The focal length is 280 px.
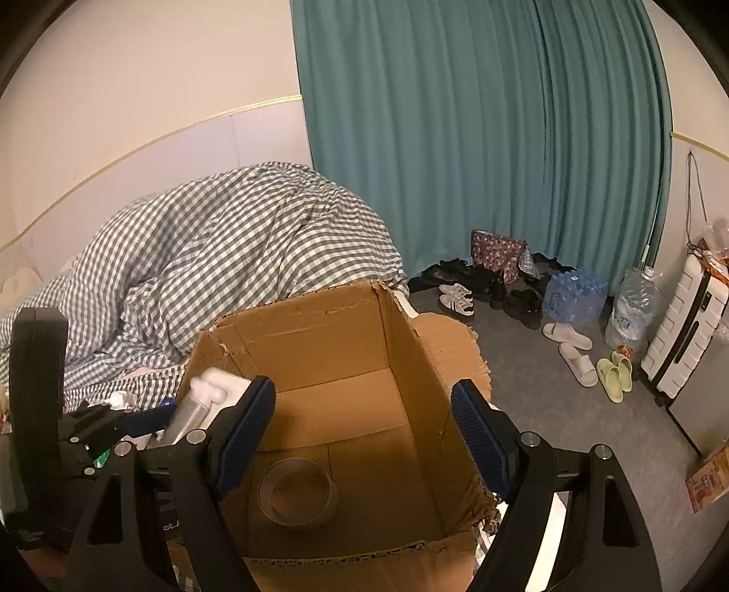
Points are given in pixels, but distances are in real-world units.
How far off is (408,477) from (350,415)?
0.116m

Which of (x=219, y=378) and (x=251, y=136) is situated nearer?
(x=219, y=378)

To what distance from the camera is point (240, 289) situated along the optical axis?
46.3 centimetres

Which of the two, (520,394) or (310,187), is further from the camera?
(520,394)

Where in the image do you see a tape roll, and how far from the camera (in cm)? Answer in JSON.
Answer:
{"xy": [298, 494], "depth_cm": 26.0}

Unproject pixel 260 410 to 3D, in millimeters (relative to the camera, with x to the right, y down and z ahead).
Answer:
(-40, 41, 99)

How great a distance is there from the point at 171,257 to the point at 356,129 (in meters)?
1.112

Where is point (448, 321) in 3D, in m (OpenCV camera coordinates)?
(0.071, 0.014, 0.233)

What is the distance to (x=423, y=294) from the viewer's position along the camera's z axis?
5.438 ft

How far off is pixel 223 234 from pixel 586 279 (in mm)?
1700

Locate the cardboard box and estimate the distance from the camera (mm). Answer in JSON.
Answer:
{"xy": [341, 346], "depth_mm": 370}

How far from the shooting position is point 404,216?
4.992 feet

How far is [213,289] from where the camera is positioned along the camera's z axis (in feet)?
1.435

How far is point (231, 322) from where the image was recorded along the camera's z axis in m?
0.327

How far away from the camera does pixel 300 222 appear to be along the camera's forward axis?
0.507m

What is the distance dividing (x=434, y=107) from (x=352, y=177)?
62.0cm

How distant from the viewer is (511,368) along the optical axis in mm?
1107

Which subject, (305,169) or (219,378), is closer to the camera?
(219,378)

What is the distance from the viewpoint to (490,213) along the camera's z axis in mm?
1678
